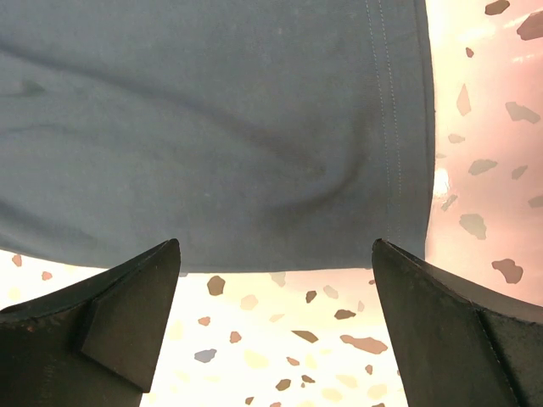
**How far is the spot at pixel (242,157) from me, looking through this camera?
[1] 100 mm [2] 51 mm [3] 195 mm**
3

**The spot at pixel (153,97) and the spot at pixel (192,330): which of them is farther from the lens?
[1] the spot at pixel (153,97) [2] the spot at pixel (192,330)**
2

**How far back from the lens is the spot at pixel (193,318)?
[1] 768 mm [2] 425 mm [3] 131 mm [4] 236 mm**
4

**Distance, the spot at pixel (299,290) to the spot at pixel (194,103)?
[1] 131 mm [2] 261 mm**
1

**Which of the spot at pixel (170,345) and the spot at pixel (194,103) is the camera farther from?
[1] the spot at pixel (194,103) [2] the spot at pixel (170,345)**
2

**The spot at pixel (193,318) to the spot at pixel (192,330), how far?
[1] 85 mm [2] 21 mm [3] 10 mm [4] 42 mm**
3

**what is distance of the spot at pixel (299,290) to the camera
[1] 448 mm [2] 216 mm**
2

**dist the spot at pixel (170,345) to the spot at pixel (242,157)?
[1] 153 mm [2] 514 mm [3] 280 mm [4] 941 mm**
1

